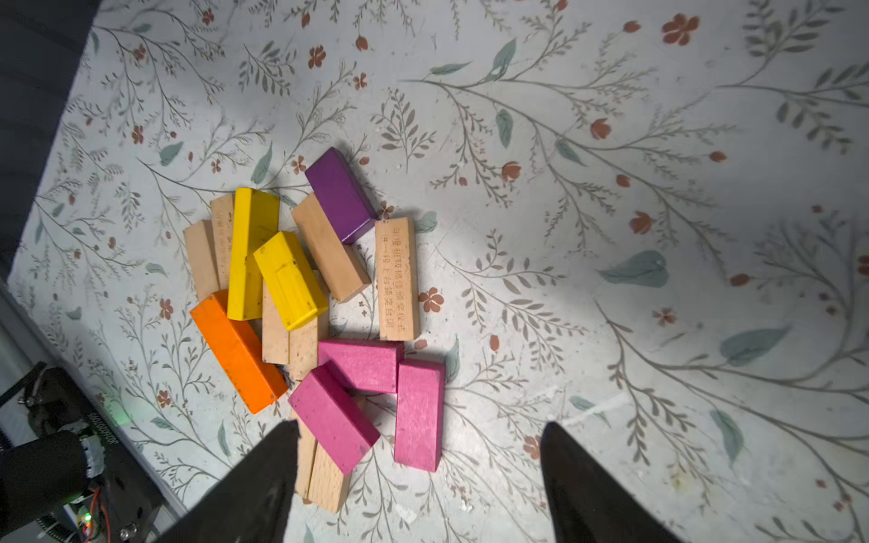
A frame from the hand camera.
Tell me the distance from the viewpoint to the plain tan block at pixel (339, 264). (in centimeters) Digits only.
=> 22
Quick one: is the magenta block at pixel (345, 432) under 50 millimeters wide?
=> yes
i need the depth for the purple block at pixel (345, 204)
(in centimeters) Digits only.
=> 21
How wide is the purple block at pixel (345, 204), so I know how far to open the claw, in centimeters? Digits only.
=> 3
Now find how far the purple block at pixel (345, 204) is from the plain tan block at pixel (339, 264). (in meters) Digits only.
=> 0.04
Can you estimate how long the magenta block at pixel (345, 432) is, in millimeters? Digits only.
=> 60
